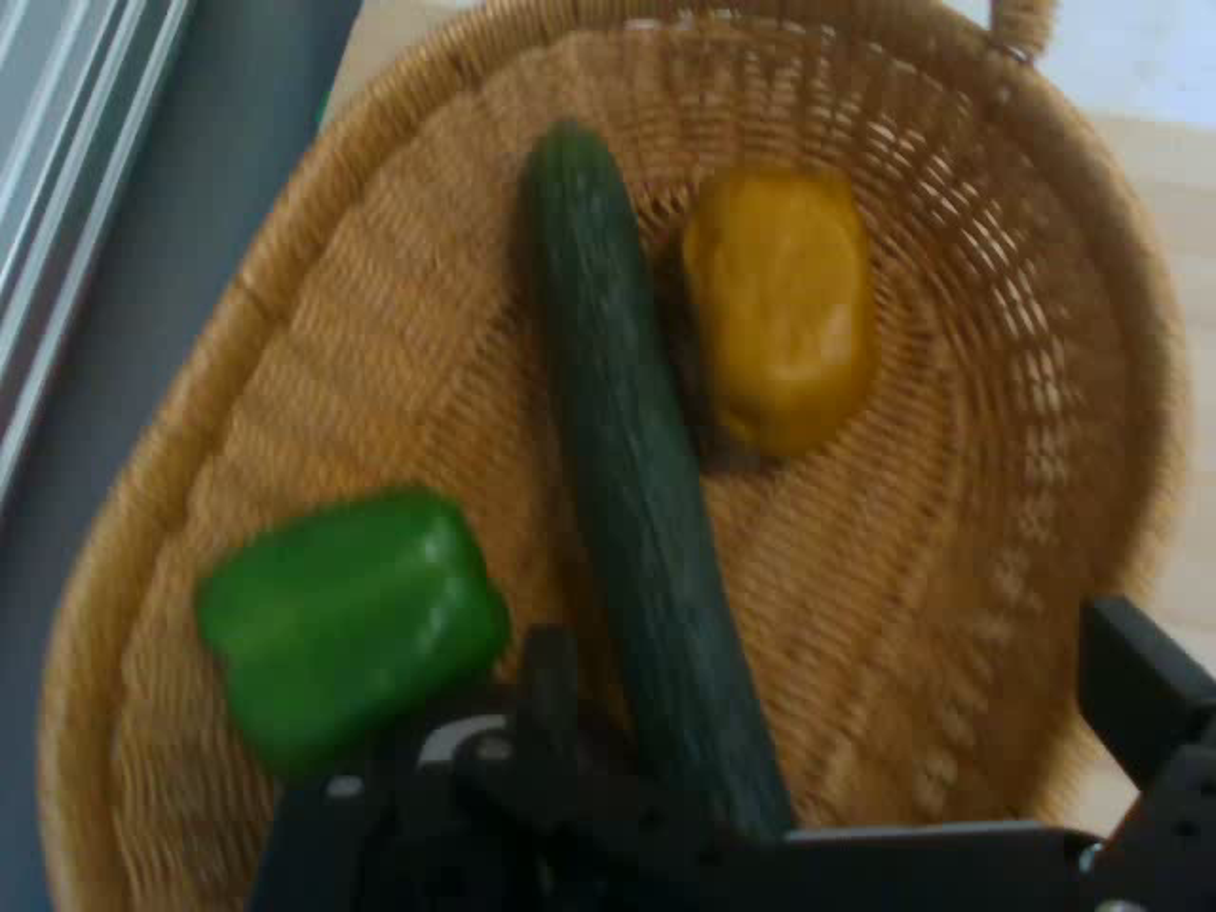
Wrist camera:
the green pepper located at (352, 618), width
7.6 cm

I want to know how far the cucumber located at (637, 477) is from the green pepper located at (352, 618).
8.7 cm

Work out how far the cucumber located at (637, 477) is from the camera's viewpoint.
32.6 cm

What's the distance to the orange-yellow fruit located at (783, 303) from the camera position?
32.7 cm

